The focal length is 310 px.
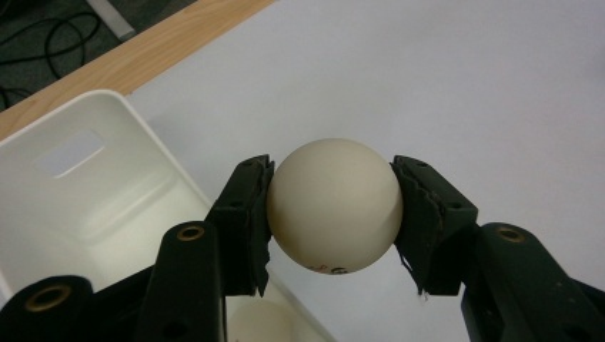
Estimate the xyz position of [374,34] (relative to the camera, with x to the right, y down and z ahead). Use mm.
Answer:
(79, -150, 338)

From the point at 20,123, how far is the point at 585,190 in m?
0.541

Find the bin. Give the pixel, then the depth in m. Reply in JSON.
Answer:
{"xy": [86, 193], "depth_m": 0.233}

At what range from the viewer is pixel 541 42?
32.8 centimetres

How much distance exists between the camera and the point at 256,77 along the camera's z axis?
0.315 m

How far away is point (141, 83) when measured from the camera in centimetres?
34.2

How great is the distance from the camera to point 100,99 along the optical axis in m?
0.192

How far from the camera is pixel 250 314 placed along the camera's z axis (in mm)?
219

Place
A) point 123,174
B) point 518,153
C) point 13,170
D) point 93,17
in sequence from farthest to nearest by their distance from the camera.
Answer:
1. point 93,17
2. point 518,153
3. point 123,174
4. point 13,170

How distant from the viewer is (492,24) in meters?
0.341

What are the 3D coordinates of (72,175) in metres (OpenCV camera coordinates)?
(-0.163, 0.003, 0.217)

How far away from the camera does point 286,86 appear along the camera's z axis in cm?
30.9

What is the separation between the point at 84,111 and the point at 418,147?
0.836ft

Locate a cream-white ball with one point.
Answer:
(333, 205)

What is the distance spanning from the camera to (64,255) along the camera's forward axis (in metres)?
0.217

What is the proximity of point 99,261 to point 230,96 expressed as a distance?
181mm

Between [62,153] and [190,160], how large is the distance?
121 millimetres

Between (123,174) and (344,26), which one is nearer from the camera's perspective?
(123,174)

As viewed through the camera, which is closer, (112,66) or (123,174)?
(123,174)
